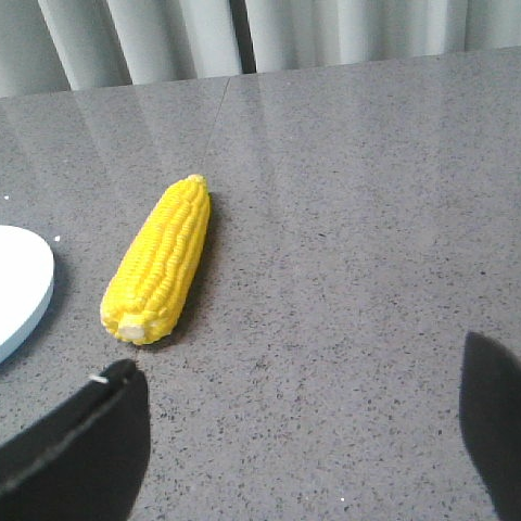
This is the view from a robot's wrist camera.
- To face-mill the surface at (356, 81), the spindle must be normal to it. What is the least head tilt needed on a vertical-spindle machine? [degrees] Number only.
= 0
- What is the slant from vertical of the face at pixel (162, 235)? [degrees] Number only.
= 79
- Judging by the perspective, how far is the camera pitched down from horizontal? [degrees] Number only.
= 40
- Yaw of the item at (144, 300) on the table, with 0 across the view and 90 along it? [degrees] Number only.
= 77
